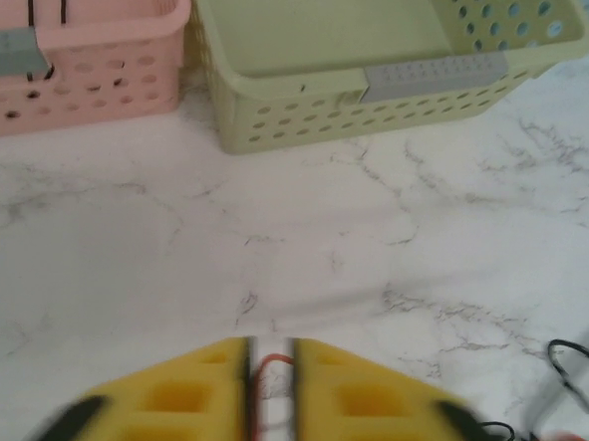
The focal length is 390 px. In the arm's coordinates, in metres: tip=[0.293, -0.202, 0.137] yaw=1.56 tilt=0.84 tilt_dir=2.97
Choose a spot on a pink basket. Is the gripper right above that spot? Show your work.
Pink basket: pixel (116, 54)
Spot straight below the gripper: (232, 361)
Offset right in the picture ≈ -0.065 m
Offset up in the picture ≈ 0.135 m
Picture right, in the arm's axes = (cos(yaw), sin(yaw)) = (cos(1.56), sin(1.56)) = (0.011, 1.000)
Picture up, in the arm's axes = (-sin(yaw), cos(yaw)) = (-1.000, 0.011)
Move = offset right · picture right + offset up · picture up = -0.065 · (0.011, 1.000) + 0.135 · (-1.000, 0.011) = (-0.136, -0.064) m
Target = tip + move = (0.293, -0.202) + (-0.136, -0.064) = (0.157, -0.266) m
Length of the move = √((-0.136)² + (-0.064)²) = 0.150 m
Lined up (within 0.02 m)? 0.150 ≥ 0.02, so no
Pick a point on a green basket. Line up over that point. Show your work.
Green basket: pixel (386, 82)
Spot straight below the gripper: (232, 361)
Offset right in the picture ≈ 0.058 m
Offset up in the picture ≈ 0.122 m
Picture right, in the arm's axes = (cos(yaw), sin(yaw)) = (cos(1.56), sin(1.56)) = (0.011, 1.000)
Picture up, in the arm's axes = (-sin(yaw), cos(yaw)) = (-1.000, 0.011)
Move = offset right · picture right + offset up · picture up = 0.058 · (0.011, 1.000) + 0.122 · (-1.000, 0.011) = (-0.121, 0.059) m
Target = tip + move = (0.293, -0.202) + (-0.121, 0.059) = (0.172, -0.143) m
Length of the move = √((-0.121)² + 0.059²) = 0.135 m
Lined up before moving (within 0.02 m)? 0.135 ≥ 0.02, so no
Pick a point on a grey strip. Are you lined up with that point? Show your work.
Grey strip: pixel (452, 74)
Spot straight below the gripper: (232, 361)
Offset right in the picture ≈ 0.094 m
Offset up in the picture ≈ 0.132 m
Picture right, in the arm's axes = (cos(yaw), sin(yaw)) = (cos(1.56), sin(1.56)) = (0.011, 1.000)
Picture up, in the arm's axes = (-sin(yaw), cos(yaw)) = (-1.000, 0.011)
Move = offset right · picture right + offset up · picture up = 0.094 · (0.011, 1.000) + 0.132 · (-1.000, 0.011) = (-0.131, 0.095) m
Target = tip + move = (0.293, -0.202) + (-0.131, 0.095) = (0.162, -0.107) m
Length of the move = √((-0.131)² + 0.095²) = 0.162 m
Lined up (within 0.02 m)? 0.162 ≥ 0.02, so no
